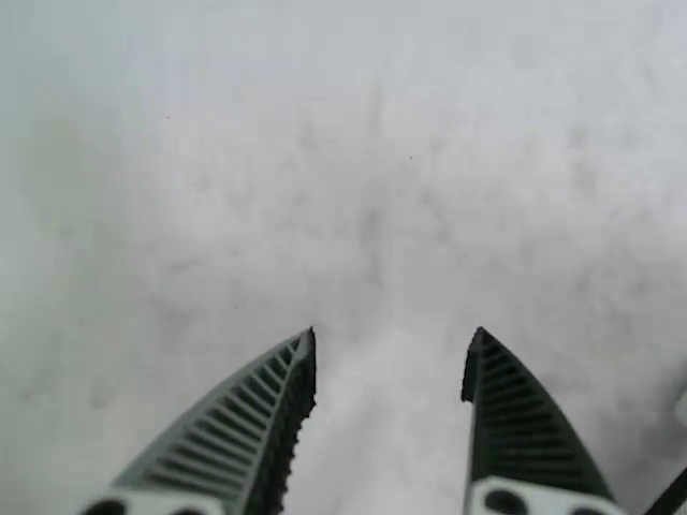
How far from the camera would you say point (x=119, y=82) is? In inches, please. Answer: 6.1 inches
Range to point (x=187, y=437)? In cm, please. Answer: 9.2 centimeters
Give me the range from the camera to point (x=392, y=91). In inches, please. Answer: 5.8 inches
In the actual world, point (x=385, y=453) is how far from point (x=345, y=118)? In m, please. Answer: 0.101 meters
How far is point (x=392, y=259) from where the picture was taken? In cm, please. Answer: 14.6 centimeters
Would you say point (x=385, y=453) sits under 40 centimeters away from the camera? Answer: Yes
